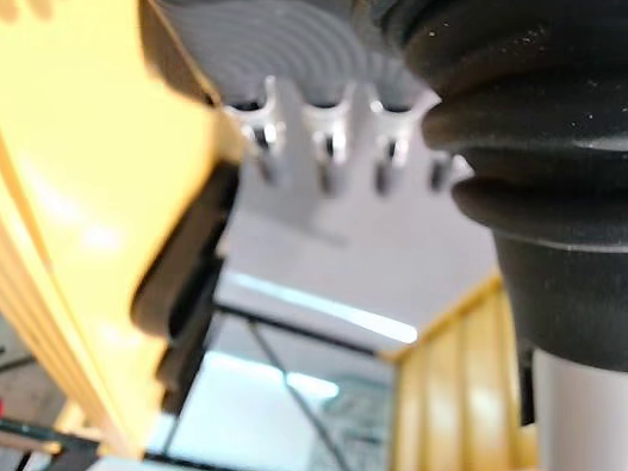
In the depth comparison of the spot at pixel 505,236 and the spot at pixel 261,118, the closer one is the spot at pixel 505,236.
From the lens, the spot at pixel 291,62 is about 0.103 meters away.
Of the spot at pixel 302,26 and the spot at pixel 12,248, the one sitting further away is the spot at pixel 12,248.
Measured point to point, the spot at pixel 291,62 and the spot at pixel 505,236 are 0.072 meters apart.
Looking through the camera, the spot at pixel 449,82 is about 0.067 meters away.
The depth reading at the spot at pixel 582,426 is 0.078 meters.
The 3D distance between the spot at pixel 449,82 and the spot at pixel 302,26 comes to 0.040 meters.
